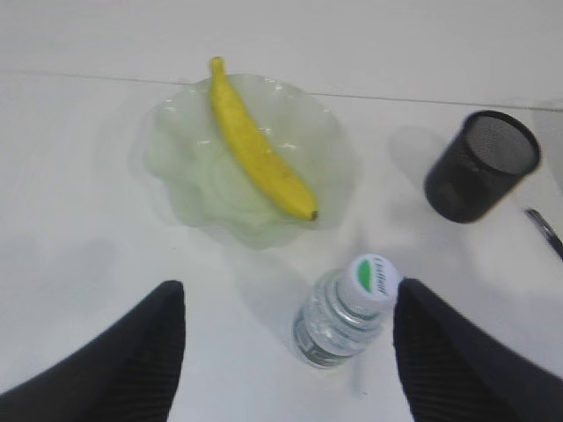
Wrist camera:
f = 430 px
[INFO] point (423, 151) camera distance: 561mm
[INFO] range to point (502, 285): 478mm
[INFO] point (210, 97) distance to camera: 491mm
[INFO] point (75, 299) distance from lens: 408mm
[INFO] measured depth of point (62, 309): 402mm
